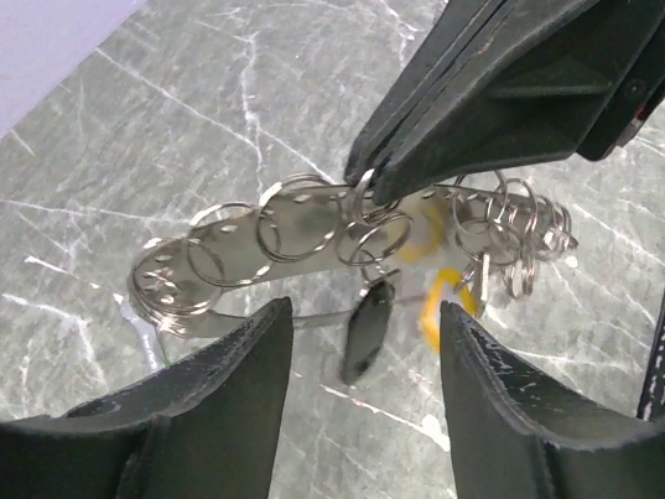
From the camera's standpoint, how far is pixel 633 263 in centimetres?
40.8

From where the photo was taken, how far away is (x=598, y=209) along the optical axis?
44.0 cm

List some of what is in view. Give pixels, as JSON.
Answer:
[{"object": "keyring", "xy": [285, 233]}, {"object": "yellow key", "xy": [434, 305]}, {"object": "black key", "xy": [365, 332]}]

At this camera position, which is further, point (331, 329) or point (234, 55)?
point (234, 55)

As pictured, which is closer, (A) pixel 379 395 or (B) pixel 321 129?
(A) pixel 379 395

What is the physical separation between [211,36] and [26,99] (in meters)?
0.229

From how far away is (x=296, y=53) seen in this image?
63.2 centimetres

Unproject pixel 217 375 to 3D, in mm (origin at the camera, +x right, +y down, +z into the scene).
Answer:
(-19, 21, 93)

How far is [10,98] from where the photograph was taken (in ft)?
2.146

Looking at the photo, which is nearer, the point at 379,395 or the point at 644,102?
the point at 644,102

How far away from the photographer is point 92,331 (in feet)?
1.576

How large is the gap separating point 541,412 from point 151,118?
2.020 feet

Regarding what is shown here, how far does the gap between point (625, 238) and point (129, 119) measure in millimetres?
531

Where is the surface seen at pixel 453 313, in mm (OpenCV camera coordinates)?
(30, 16, 127)

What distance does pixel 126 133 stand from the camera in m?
0.613

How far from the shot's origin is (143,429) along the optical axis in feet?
0.216

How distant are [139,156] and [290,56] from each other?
20.6 centimetres

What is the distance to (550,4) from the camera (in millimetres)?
113
